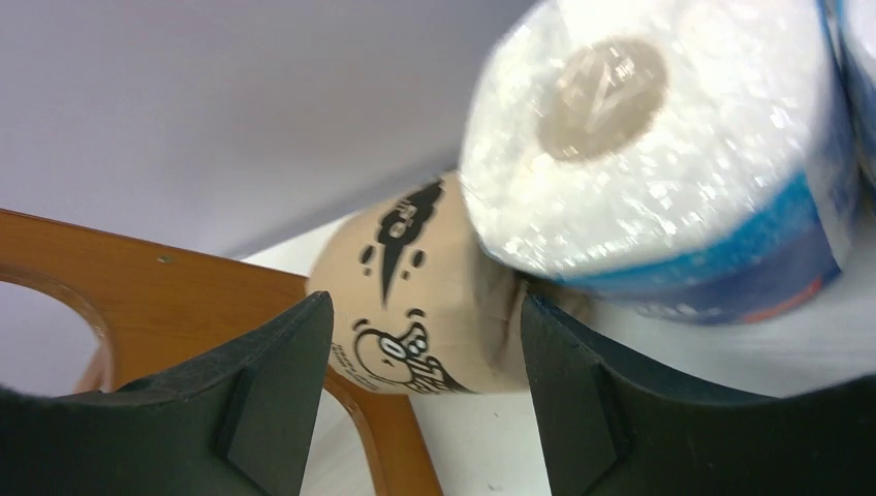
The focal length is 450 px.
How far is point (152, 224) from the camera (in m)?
0.468
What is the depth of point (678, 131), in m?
0.117
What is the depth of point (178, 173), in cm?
37.0
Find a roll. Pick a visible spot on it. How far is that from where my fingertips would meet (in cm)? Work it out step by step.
Where the fingertips would meet: at (425, 302), depth ≈ 14.9 cm
Roll: at (427, 300), depth ≈ 17.3 cm
Forward = object depth - fingertip depth = 17.3 - 14.9 = 2.4 cm
Right of the fingertips ≈ 0.0 cm
Down from the fingertips ≈ 0.2 cm
Distance = √(forward² + right² + down²) = √(2.4² + 0.0² + 0.2²) = 2.4 cm
